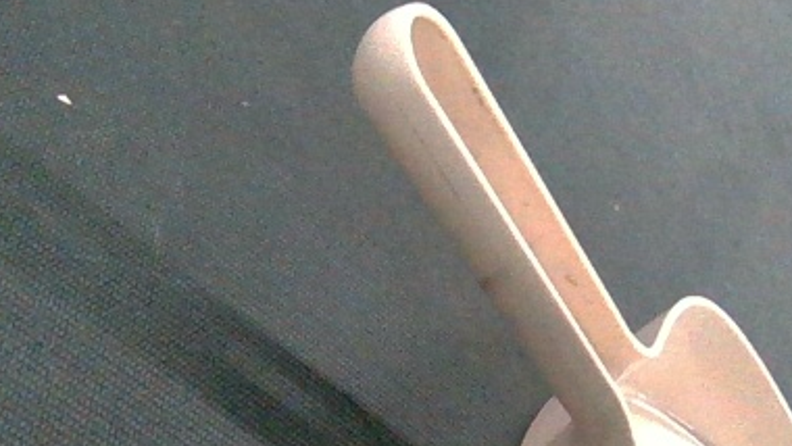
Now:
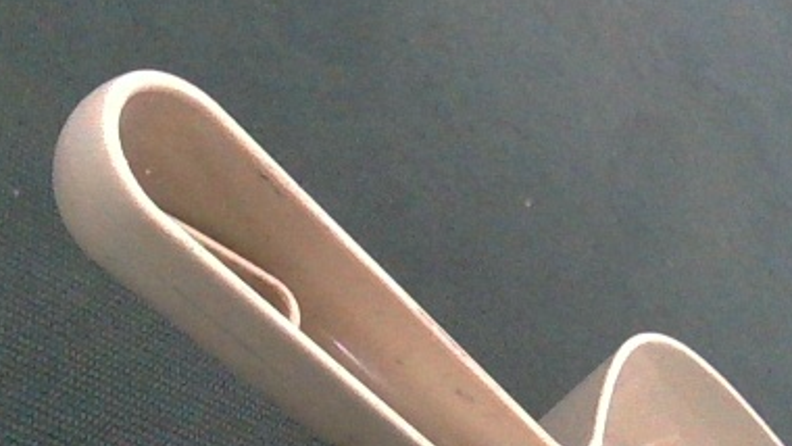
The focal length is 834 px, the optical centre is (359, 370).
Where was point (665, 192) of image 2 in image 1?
[735, 230]
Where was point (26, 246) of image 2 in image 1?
[249, 143]
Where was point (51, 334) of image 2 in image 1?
[260, 207]
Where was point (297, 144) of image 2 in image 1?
hidden
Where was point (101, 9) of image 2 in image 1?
out of view
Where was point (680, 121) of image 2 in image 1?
[758, 176]
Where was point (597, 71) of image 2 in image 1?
[691, 117]
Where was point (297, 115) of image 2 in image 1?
hidden
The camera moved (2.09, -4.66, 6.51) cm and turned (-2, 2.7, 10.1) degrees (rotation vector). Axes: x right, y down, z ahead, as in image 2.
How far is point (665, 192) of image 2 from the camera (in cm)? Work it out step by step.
Same point in image 1: (735, 230)
Lens distortion: small
Without the rotation = (735, 230) rotated by (2, -2.7, -10.1) degrees = (659, 143)
Shift in y = 143 - 192 = -49 px
Pixels from centre = 143 - 370 = -227 px
Depth = (focal length * move down - pixels from centre * move ahead) / shift = (834 * (-4.66) - (-227) * 6.51) / (-49) = (-3886.44 - (-1477.77)) / (-49) = -2408.67 / (-49) = 49.2 cm
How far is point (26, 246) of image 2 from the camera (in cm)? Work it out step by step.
Same point in image 1: (249, 143)
Lens distortion: small
Without the rotation = (249, 143) rotated by (2, -2.7, -10.1) degrees = (166, 136)
Shift in x = 166 - 26 = 140 px
Pixels from centre = 166 - 359 = -193 px
Depth = (focal length * move right - pixels from centre * move ahead) / shift = (834 * 2.09 - (-193) * 6.51) / 140 = (1743.06 - (-1256.43)) / 140 = 2999.49 / 140 = 21.4 cm
